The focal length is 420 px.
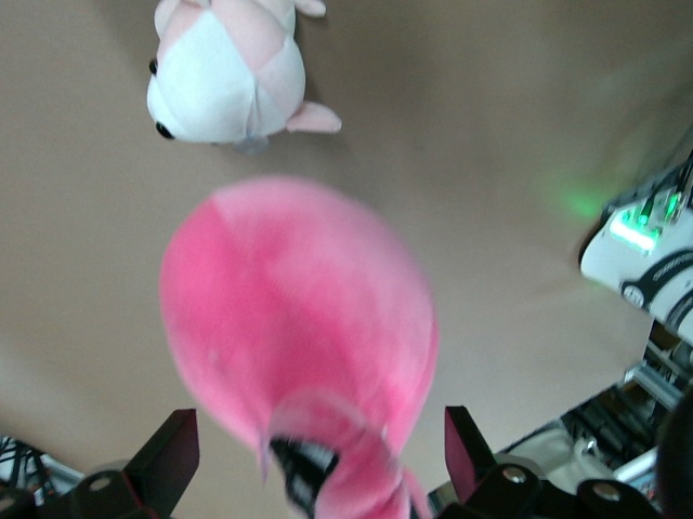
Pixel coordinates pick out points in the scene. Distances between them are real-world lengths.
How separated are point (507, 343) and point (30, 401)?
82.1 cm

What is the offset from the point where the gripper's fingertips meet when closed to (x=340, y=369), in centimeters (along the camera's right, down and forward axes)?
(0.6, 0.2, 7.7)

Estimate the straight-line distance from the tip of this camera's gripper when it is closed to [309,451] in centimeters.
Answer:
5.4

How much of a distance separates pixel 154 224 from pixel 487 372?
74.7cm

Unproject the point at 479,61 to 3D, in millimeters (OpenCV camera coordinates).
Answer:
(155, -238, 495)

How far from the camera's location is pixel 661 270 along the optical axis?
668 millimetres

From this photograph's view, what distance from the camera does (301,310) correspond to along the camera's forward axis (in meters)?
0.251

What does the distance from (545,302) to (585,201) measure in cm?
22.6

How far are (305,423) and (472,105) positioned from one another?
45.6 centimetres

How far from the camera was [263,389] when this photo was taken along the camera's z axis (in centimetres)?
23.6

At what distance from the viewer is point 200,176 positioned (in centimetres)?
45.6

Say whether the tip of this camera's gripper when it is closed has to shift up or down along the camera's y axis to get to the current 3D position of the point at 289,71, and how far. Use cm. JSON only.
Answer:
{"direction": "up", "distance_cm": 18.6}

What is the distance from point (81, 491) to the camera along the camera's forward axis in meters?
0.100

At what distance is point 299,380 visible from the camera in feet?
0.768

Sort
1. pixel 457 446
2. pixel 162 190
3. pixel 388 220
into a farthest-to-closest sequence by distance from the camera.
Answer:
1. pixel 388 220
2. pixel 162 190
3. pixel 457 446

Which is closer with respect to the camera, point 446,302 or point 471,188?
point 471,188

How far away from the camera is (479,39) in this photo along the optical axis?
479 mm

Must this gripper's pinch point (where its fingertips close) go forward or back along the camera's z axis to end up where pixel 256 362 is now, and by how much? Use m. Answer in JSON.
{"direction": "forward", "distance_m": 0.079}

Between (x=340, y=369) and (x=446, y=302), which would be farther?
(x=446, y=302)

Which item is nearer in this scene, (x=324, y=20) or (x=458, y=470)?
(x=458, y=470)

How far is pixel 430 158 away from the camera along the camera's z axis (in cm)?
54.7

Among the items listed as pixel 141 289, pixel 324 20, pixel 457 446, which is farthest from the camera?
pixel 141 289

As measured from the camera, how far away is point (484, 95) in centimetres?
52.4

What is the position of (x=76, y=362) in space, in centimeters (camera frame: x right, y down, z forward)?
(-35.2, 13.1, 53.5)

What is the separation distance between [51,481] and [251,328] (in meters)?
0.587

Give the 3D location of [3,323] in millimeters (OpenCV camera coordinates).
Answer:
(-394, 72, 474)

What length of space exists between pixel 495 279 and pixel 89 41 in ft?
2.147
